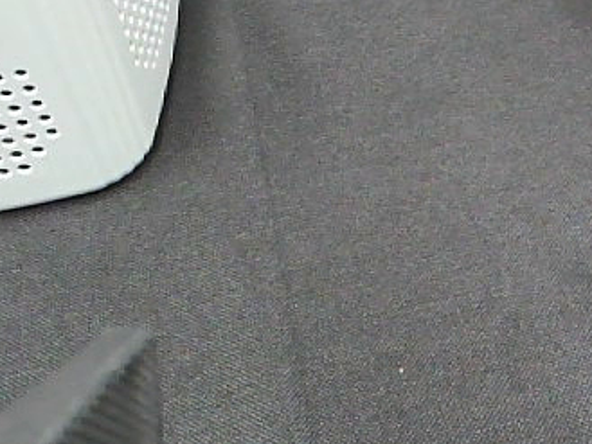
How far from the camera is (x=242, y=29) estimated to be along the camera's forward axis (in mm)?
564

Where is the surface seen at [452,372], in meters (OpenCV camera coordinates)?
(0.070, 0.068, 0.398)

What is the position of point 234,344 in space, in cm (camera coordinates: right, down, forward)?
(-2.8, 5.6, 42.4)

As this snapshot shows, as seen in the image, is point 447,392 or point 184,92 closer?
point 447,392

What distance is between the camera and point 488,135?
482 mm

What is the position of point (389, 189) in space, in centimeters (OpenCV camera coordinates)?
(4.9, -1.7, 46.8)

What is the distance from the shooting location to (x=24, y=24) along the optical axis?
0.394 metres

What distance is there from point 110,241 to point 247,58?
14.7 cm

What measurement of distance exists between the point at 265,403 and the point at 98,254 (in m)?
0.126

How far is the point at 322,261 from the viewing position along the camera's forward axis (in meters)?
0.445

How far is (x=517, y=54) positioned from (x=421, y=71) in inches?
2.32

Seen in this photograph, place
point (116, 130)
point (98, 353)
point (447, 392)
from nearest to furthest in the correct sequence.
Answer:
point (98, 353), point (447, 392), point (116, 130)

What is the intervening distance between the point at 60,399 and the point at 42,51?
33.5cm

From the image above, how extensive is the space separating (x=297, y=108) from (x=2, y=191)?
0.161 m

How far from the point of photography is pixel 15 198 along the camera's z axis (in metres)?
0.482

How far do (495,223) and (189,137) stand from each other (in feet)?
0.594

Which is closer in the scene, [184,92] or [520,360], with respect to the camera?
[520,360]

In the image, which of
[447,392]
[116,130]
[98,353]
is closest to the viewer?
[98,353]

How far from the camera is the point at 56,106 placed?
0.435 m

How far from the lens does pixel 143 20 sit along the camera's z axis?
47.8cm

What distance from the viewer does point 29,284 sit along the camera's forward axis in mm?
462

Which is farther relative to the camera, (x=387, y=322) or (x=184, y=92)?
(x=184, y=92)

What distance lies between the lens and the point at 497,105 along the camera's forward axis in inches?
19.51
